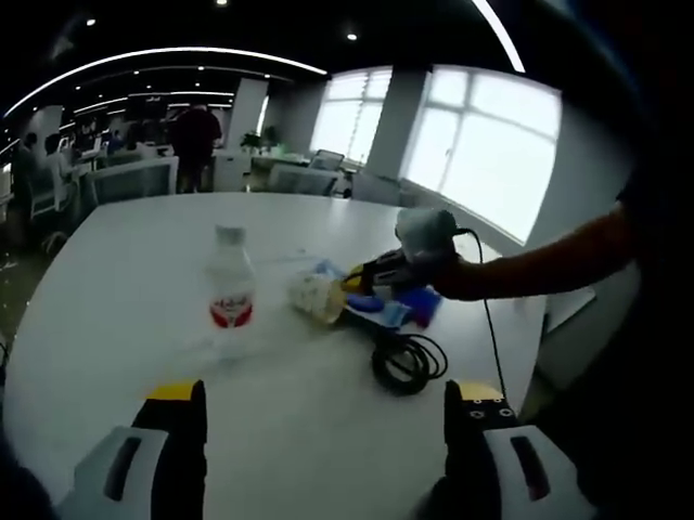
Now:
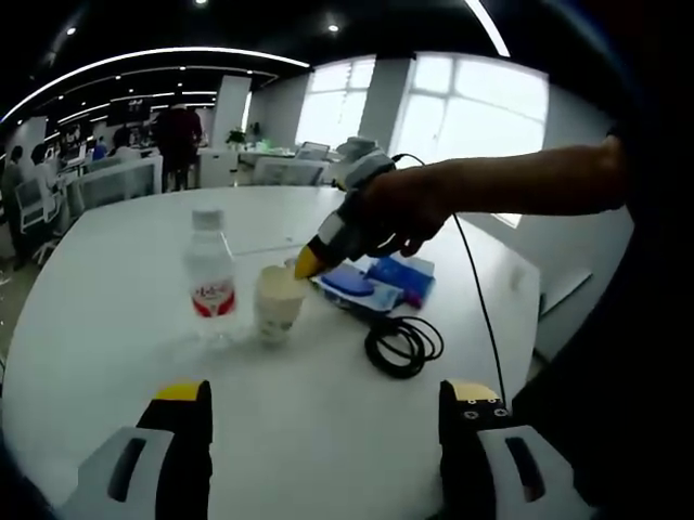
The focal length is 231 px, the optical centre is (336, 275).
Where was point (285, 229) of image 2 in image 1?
[299, 240]
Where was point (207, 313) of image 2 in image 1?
[224, 324]
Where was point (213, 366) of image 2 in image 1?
[220, 372]
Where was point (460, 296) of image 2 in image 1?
[466, 313]
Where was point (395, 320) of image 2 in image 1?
[402, 337]
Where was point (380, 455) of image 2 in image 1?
[380, 465]
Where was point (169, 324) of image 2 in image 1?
[182, 328]
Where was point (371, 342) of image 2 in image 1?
[377, 358]
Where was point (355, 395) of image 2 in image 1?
[360, 408]
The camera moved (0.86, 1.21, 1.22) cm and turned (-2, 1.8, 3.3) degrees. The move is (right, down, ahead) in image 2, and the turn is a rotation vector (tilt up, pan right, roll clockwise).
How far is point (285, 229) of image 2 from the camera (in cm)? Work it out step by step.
Same point in image 1: (299, 240)
Lens distortion: small
With the camera's turn undone = (299, 240) rotated by (2, -1.8, -3.3) degrees = (289, 234)
Disparity in y = 234 − 229 = 5 px, too small to triangulate
Depth by eye ≈ 60.5 cm
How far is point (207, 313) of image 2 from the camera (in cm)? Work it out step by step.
Same point in image 1: (224, 324)
Lens distortion: too large to triangulate
Depth by eye ≈ 21.9 cm
